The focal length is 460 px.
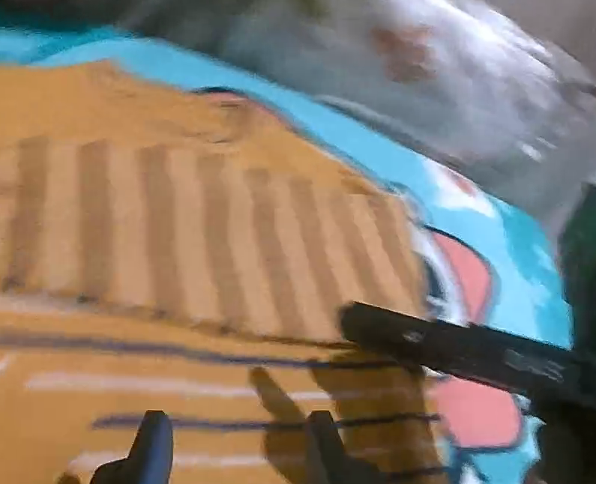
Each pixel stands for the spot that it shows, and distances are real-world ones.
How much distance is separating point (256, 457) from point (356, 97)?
40.6 centimetres

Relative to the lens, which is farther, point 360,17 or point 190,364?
point 360,17

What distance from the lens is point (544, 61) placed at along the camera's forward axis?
1.654 feet

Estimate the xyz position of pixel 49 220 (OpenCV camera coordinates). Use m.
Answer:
(-0.144, -0.016, 0.241)

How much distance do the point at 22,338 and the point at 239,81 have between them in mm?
339

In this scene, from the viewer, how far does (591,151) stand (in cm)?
63.1

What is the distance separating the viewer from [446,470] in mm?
314

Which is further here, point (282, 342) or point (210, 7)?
point (210, 7)

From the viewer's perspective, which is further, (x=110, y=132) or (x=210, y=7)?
(x=210, y=7)

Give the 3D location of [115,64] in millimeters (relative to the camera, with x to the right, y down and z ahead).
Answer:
(-146, -152, 343)

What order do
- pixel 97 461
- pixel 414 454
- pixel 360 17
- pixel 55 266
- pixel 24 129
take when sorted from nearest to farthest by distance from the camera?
1. pixel 97 461
2. pixel 55 266
3. pixel 24 129
4. pixel 414 454
5. pixel 360 17

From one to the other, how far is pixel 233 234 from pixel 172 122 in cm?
10.8

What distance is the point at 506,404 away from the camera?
422 millimetres

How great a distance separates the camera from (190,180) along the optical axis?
31.7 cm

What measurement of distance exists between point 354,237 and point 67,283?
239mm

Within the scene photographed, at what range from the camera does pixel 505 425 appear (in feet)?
1.326

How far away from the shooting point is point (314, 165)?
1.365 feet

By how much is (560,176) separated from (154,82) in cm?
64.3

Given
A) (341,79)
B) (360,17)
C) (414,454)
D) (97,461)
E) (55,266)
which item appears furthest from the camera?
(341,79)

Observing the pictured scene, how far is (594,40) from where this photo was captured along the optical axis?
19.74 inches

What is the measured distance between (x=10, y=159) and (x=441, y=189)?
0.489 meters

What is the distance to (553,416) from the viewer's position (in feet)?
0.591

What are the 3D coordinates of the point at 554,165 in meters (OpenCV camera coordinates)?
(0.415, -0.133, 0.658)
